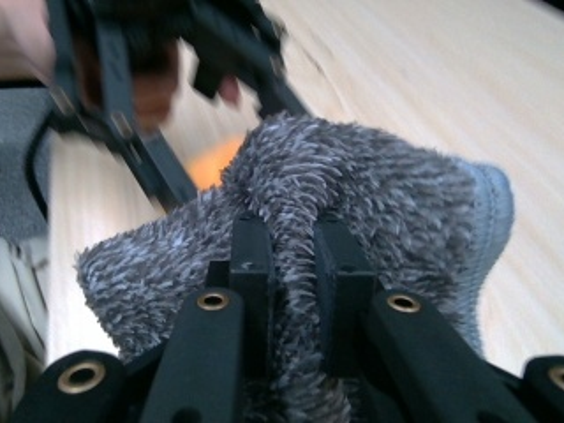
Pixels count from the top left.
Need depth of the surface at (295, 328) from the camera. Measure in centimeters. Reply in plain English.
Its depth is about 7.9 cm.
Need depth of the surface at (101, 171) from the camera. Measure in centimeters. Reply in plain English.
Its depth is about 28.6 cm.
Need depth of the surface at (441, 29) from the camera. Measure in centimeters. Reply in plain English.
Its depth is about 47.3 cm.
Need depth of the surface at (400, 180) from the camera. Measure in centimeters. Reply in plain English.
Its depth is about 9.3 cm.
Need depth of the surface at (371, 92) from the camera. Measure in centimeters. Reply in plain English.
Its depth is about 37.8 cm.
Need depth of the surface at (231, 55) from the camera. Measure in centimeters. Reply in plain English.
Its depth is about 17.4 cm.
